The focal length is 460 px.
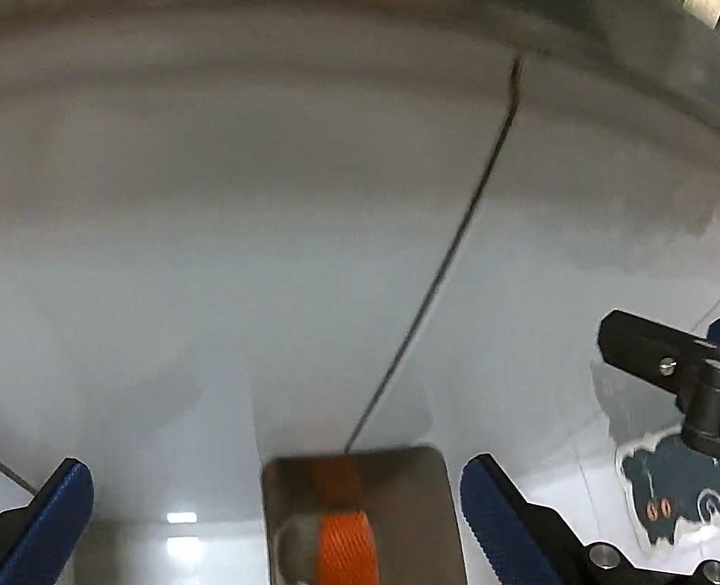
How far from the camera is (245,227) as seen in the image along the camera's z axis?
0.200 m

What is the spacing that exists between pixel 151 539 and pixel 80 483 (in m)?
0.682

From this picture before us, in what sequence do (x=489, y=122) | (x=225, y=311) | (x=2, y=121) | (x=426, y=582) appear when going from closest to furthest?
(x=2, y=121) → (x=489, y=122) → (x=225, y=311) → (x=426, y=582)

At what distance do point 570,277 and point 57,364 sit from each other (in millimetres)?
338

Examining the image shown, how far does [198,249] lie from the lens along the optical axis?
0.202 metres

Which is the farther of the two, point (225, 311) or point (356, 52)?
point (225, 311)

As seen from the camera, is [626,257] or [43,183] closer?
[43,183]

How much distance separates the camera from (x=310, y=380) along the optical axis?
0.321m

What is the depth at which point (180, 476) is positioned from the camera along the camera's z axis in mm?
442

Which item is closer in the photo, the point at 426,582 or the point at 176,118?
the point at 176,118

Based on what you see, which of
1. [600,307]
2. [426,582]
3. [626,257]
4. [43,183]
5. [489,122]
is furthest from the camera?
[426,582]

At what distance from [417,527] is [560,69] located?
0.435m

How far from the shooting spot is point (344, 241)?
221 mm

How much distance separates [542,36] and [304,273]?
6.24 inches

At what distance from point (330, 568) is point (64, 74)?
1.488 feet

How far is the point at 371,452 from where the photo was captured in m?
0.464

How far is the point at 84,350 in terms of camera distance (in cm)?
23.8

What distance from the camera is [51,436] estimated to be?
318mm

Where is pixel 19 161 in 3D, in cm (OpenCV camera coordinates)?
(-12.9, -5.6, 13.8)

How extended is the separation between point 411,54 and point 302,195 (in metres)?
0.077

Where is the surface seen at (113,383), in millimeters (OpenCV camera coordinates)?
(-166, 61, 273)

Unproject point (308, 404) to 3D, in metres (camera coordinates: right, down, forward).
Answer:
(-0.040, 0.088, 0.352)

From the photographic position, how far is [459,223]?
22.7 centimetres
